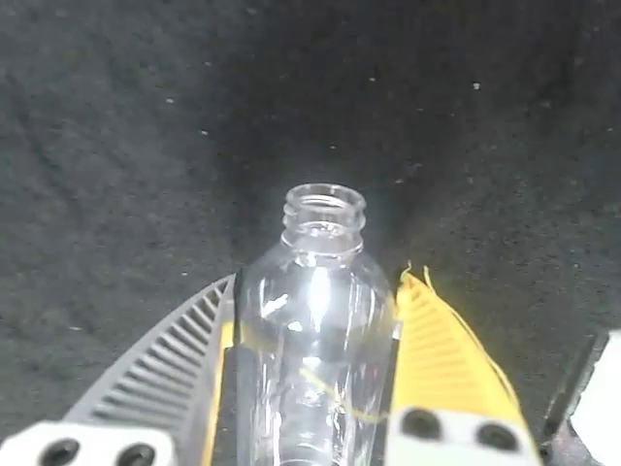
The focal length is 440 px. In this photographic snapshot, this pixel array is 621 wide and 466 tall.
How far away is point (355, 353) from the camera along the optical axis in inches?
4.39

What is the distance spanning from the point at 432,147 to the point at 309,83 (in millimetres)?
41

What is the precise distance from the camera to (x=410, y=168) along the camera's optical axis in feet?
0.437

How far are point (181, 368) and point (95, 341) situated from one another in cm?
8.0

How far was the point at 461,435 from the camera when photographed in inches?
2.95

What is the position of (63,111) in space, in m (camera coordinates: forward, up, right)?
(0.124, 0.032, -0.066)

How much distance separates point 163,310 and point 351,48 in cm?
10.4

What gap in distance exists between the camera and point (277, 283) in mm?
116

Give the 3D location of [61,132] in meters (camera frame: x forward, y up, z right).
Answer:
(0.127, 0.027, -0.068)

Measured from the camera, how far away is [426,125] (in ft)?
0.419

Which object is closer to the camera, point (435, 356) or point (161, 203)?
point (435, 356)

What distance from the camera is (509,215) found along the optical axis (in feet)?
0.460

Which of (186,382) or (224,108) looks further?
(224,108)

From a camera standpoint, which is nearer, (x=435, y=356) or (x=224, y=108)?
(x=435, y=356)

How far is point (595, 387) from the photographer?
167 millimetres

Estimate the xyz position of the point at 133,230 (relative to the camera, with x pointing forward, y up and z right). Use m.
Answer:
(0.140, -0.001, -0.053)

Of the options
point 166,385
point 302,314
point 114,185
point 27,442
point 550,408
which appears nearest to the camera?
point 27,442

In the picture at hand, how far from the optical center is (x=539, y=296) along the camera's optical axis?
153 millimetres

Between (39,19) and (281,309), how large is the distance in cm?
9.8

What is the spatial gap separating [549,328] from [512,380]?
26 mm

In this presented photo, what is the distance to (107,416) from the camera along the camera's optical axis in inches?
3.16

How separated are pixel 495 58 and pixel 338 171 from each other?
0.171 ft

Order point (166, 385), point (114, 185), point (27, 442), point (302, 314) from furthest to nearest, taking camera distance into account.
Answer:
point (114, 185), point (302, 314), point (166, 385), point (27, 442)
